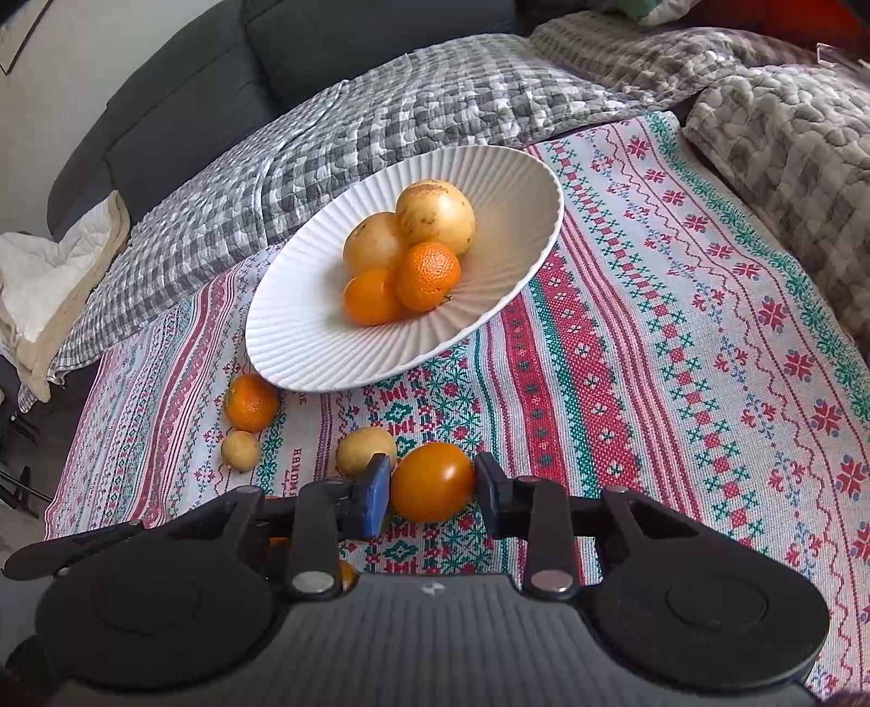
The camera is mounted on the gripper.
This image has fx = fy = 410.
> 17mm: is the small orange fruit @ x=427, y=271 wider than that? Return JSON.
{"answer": true}
